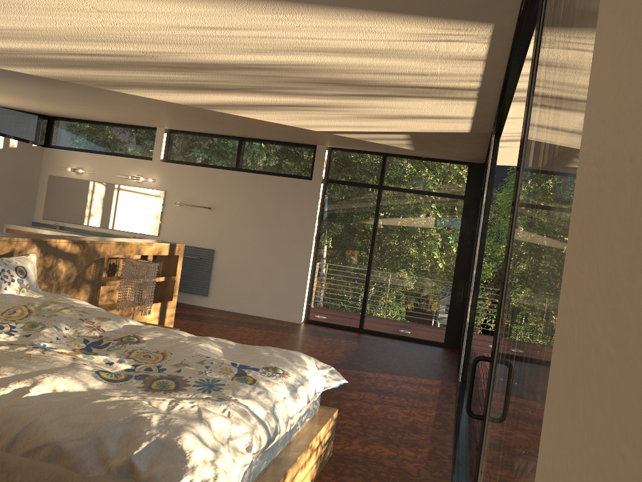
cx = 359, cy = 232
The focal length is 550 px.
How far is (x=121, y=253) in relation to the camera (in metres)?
4.49

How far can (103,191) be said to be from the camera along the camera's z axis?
8.24 metres

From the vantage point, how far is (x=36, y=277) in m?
3.34

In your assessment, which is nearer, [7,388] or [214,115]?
[7,388]

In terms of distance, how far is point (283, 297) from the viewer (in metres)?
7.68

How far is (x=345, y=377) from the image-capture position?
199 inches

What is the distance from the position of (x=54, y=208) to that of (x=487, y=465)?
871 cm

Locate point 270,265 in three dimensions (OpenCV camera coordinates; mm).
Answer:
(-1246, 453, 7735)

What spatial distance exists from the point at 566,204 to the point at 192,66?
3224mm

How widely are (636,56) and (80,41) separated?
333 centimetres

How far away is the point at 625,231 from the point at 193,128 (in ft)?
25.1

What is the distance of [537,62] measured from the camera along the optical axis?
139 cm

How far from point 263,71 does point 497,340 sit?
2.70 m

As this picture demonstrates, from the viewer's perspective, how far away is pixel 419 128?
5.29m

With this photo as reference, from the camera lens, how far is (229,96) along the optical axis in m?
4.14

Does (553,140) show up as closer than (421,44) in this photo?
Yes

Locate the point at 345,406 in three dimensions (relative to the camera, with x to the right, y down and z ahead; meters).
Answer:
(-0.11, 1.31, 4.18)

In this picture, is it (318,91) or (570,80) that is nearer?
(570,80)

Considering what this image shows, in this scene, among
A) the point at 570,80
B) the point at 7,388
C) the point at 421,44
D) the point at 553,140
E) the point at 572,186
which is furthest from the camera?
the point at 421,44

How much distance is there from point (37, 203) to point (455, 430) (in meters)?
7.43

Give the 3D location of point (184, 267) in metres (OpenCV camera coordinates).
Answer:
(-2.52, 0.49, 7.95)

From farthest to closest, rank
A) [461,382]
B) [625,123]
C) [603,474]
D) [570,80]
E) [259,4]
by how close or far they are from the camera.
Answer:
[461,382]
[259,4]
[570,80]
[625,123]
[603,474]

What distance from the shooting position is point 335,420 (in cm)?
317
